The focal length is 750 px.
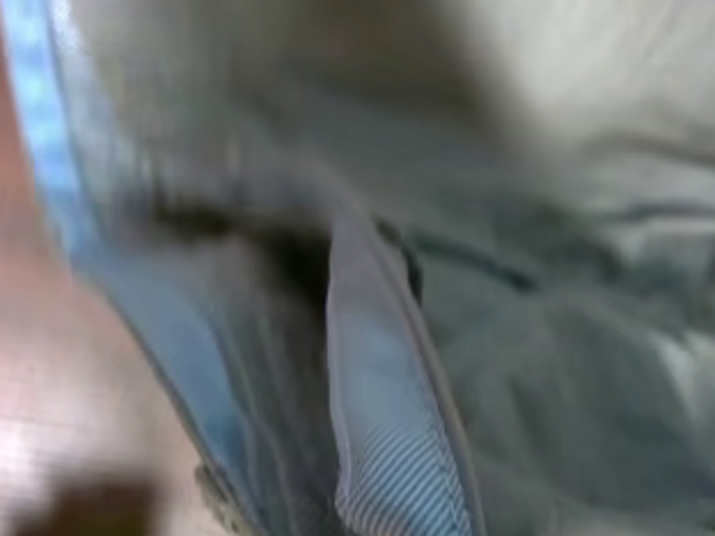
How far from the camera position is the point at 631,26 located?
0.384m

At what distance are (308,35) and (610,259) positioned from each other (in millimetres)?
180

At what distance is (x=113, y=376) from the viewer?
0.364m

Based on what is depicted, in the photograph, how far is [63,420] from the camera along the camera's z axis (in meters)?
0.359

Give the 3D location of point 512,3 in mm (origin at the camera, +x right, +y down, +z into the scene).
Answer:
(76, -128, 362)

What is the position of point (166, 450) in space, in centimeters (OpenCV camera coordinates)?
(-9.0, 8.8, 37.0)

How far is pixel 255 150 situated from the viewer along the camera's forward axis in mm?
334

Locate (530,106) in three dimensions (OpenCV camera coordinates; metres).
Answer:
(0.087, -0.081, 0.371)

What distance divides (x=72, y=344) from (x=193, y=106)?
121 millimetres

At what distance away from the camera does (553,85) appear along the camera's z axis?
1.230 ft

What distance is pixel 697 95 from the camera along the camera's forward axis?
1.327 ft

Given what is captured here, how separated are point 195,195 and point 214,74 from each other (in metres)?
0.053

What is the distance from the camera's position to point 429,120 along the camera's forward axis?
1.156 ft

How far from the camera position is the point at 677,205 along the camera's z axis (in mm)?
389

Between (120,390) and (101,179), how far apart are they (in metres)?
0.098

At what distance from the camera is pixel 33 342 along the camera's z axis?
35.6cm

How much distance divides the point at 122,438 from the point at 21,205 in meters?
0.113

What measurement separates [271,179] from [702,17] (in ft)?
0.842
